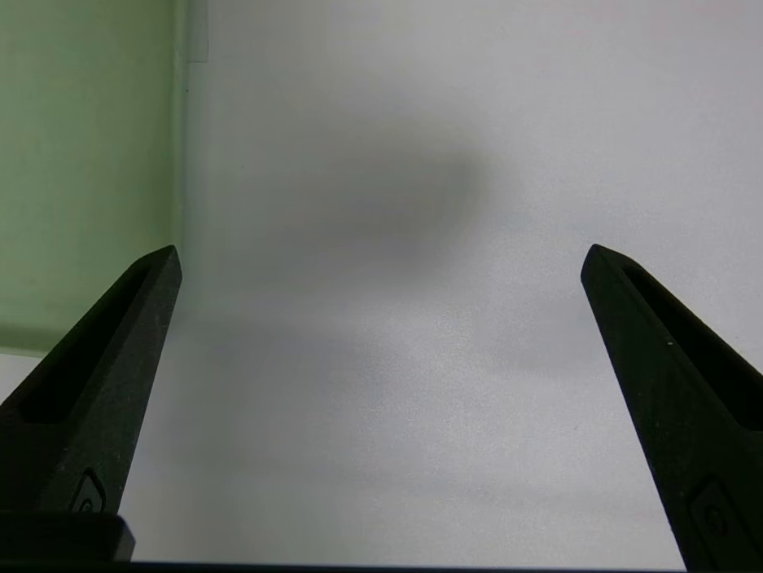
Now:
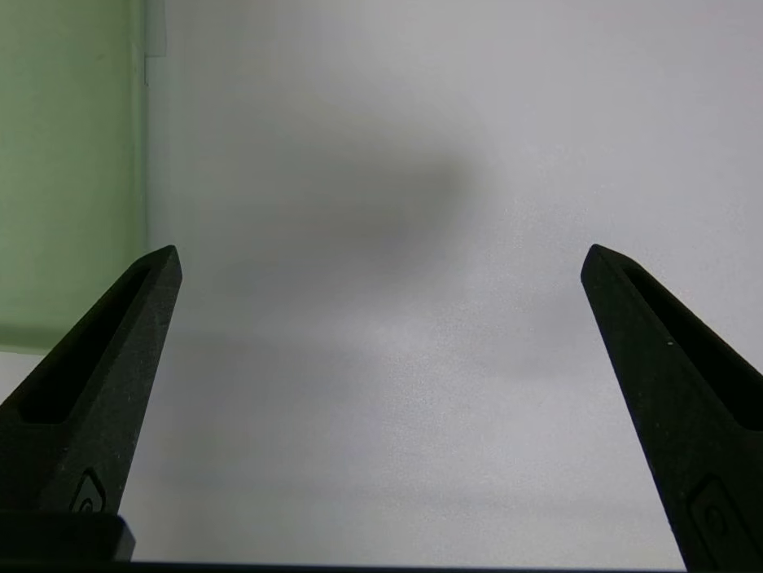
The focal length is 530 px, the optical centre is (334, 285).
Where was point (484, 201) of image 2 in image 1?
[496, 197]
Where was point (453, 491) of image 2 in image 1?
[463, 484]
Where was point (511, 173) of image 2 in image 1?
[523, 169]
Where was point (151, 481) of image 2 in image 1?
[166, 469]
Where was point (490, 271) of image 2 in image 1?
[502, 266]
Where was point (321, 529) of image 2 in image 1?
[332, 519]
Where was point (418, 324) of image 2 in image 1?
[430, 318]
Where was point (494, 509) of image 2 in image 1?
[504, 503]
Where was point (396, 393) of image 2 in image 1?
[408, 385]
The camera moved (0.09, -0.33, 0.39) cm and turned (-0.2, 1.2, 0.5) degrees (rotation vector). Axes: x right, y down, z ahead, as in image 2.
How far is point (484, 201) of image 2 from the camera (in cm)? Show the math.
Match in image 1: (496, 197)
Lens distortion: small
With the camera's turn undone = (496, 197) rotated by (0.2, -1.2, -0.5) degrees = (483, 194)
Parallax in y = 194 - 201 = -7 px, too small to triangulate
Estimated depth ≈ 19.8 cm
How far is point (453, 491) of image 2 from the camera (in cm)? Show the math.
Match in image 1: (463, 484)
Lens distortion: small
With the camera's turn undone = (463, 484) rotated by (0.2, -1.2, -0.5) degrees = (453, 480)
Parallax in y = 480 - 491 = -11 px
Pixels from centre = 480 - 285 = 195 px
Depth = (focal length · move down - pixels from centre · move ahead) / parallax = (530 · (-0.33) - 195 · 0.39) / (-11) = (-174.9 - 76.05) / (-11) = -250.95 / (-11) = 22.8 cm
